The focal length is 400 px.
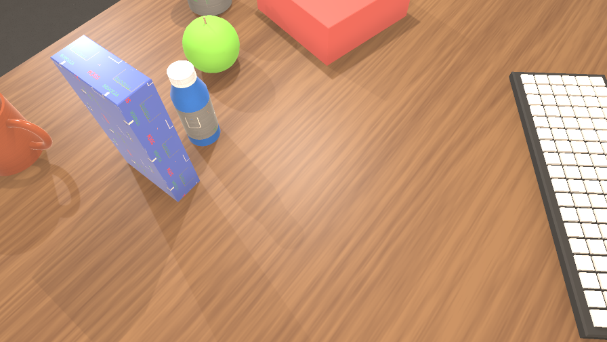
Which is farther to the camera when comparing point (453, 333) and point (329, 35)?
point (329, 35)

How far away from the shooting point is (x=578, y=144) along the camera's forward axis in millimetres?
508

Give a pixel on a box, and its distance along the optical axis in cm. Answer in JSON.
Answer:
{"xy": [129, 114], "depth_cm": 35.3}

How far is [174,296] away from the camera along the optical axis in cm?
43.5

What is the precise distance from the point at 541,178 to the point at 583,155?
0.217 feet

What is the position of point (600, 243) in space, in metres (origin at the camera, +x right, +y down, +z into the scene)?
(0.326, 0.080, 0.440)

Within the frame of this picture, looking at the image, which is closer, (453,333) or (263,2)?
(453,333)

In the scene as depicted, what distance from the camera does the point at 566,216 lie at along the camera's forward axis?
45.7cm

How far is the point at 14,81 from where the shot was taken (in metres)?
0.60

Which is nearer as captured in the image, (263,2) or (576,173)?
(576,173)

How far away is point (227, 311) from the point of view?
1.398 ft

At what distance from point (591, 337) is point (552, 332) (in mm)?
33

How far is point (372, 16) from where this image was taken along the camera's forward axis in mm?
600

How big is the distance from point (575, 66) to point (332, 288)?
1.634 ft

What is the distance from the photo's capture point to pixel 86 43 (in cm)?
37.7

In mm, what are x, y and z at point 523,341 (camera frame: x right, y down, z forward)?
(223, 173, 406)

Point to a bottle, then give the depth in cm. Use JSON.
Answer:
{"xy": [193, 104], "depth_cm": 46.6}

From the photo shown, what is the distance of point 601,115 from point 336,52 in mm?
367

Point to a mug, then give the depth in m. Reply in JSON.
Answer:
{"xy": [19, 140], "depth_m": 0.495}

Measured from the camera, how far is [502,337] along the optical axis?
409 millimetres
